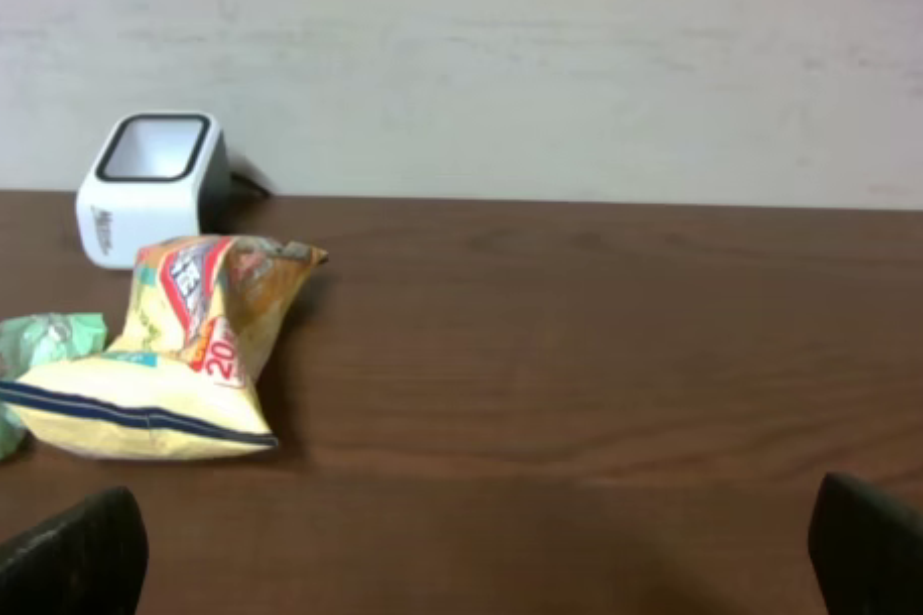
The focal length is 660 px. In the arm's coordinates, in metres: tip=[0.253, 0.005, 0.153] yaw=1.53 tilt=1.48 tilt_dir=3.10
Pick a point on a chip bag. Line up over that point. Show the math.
Chip bag: at (152, 400)
Going straight down, the gripper lands: below the picture
Gap right in the picture ≈ -0.140 m
Gap up in the picture ≈ 0.163 m
Picture right, in the arm's axes = (cos(yaw), sin(yaw)) = (cos(1.53), sin(1.53)) = (0.041, 0.999)
Picture up, in the arm's axes = (-sin(yaw), cos(yaw)) = (-0.999, 0.041)
Move = gap right · picture right + gap up · picture up = -0.140 · (0.041, 0.999) + 0.163 · (-0.999, 0.041) = (-0.169, -0.133) m
Goal = tip + move = (0.253, 0.005) + (-0.169, -0.133) = (0.084, -0.128) m
Length of the move = √((-0.169)² + (-0.133)²) = 0.215 m
Already lined up (within 0.02 m)? 0.215 ≥ 0.02, so no
